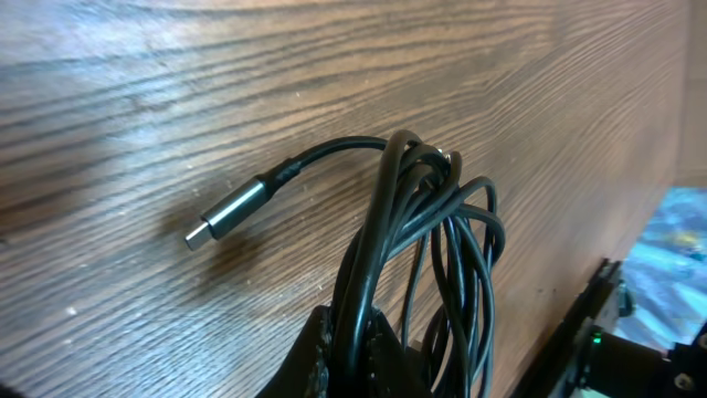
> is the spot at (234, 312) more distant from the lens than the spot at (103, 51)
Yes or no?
yes
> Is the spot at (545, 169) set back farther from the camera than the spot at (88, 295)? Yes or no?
yes
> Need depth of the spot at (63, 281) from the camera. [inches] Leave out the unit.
4
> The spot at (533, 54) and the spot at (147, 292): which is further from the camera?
spot at (533, 54)
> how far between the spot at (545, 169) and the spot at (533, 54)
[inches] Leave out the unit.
4
